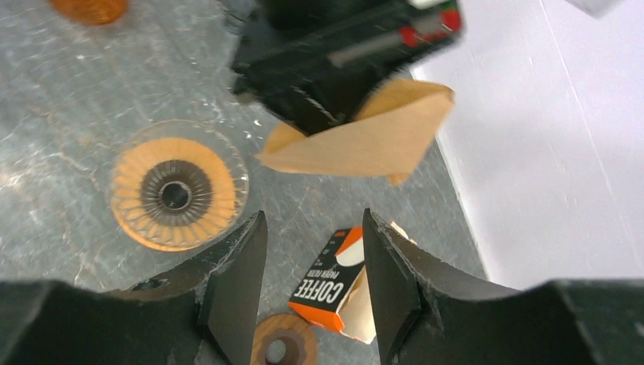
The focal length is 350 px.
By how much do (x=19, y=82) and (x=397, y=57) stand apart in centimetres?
44.1

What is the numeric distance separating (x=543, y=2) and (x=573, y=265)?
1.364 ft

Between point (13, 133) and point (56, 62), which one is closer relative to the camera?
point (13, 133)

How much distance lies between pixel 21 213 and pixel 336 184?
1.288 feet

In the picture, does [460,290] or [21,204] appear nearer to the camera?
[460,290]

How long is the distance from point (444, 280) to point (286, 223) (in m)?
0.430

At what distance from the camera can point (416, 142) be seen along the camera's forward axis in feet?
0.647

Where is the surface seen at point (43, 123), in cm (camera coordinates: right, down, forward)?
(-31.2, -6.6, 37.9)

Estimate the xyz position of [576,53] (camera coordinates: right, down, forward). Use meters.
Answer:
(0.362, -0.183, 0.489)

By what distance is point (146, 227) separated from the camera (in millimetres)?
281

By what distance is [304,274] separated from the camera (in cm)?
49.8

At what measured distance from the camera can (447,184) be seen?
67.6 centimetres

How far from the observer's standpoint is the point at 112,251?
389mm

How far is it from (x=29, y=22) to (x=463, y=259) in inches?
29.23

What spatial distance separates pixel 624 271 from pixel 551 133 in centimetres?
22.8

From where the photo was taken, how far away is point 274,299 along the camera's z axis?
470 millimetres

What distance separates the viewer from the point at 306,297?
43.9 centimetres

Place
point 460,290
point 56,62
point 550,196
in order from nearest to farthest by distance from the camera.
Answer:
point 460,290 < point 56,62 < point 550,196

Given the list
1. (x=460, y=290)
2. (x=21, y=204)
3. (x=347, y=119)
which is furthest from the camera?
(x=21, y=204)

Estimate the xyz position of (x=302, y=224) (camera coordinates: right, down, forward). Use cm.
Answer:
(-2.8, 6.1, 51.1)

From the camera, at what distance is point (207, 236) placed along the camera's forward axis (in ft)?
0.987

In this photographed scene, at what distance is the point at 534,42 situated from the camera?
52.6 centimetres

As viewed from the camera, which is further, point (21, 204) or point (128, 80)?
point (128, 80)
